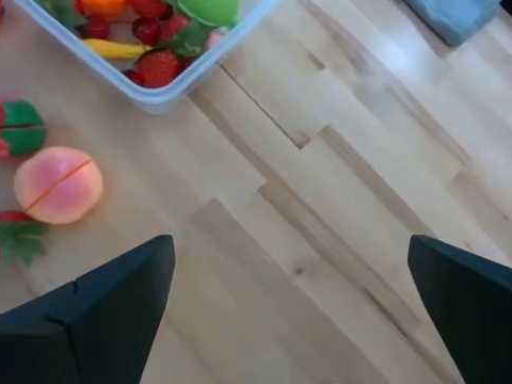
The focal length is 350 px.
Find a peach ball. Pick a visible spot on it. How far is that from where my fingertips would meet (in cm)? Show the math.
Where the fingertips would meet: pixel (302, 249), depth ≈ 10.9 cm
Peach ball: pixel (59, 185), depth ≈ 22.0 cm
Forward = object depth − fingertip depth = 22.0 − 10.9 = 11.1 cm
Right of the fingertips ≈ -14.4 cm
Down from the fingertips ≈ -2.2 cm
Total distance = √(forward² + right² + down²) = √(11.1² + (-14.4)² + (-2.2)²) = 18.3 cm
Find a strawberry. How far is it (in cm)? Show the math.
Pixel: (14, 235)
Opposite edges: (5, 259), (23, 212)
Apparent size = √((23 − 5)² + (259 − 212)²) = 50 px
Real size ≈ 3.1 cm
Distance = focal length × real size ÷ apparent size = 350 × 3.1 ÷ 50 = 21.7 cm
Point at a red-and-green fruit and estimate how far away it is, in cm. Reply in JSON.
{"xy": [8, 127], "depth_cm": 22.9}
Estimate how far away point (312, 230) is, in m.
0.303
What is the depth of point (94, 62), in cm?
22.3
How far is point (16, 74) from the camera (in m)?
0.275
